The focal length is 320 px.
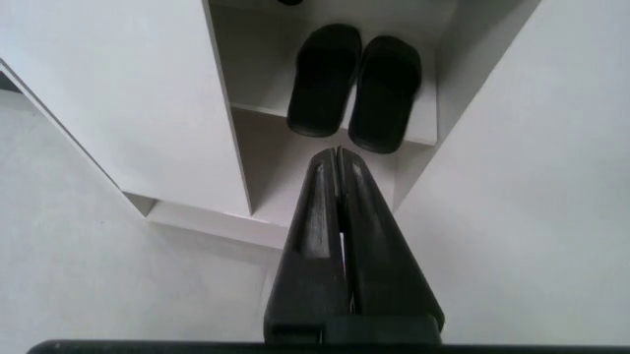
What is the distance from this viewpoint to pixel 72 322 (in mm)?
610

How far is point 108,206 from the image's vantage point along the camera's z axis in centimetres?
72.6
